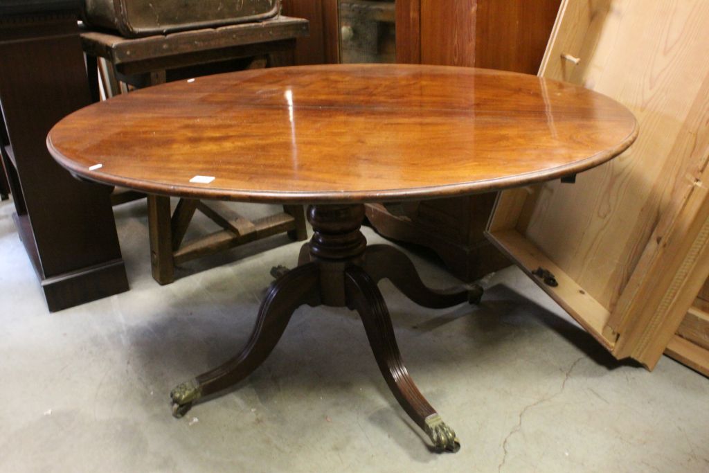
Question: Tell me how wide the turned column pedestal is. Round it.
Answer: 3 feet.

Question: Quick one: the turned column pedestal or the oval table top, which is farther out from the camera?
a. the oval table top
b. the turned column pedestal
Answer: b. the turned column pedestal

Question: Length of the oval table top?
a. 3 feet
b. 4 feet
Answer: b. 4 feet

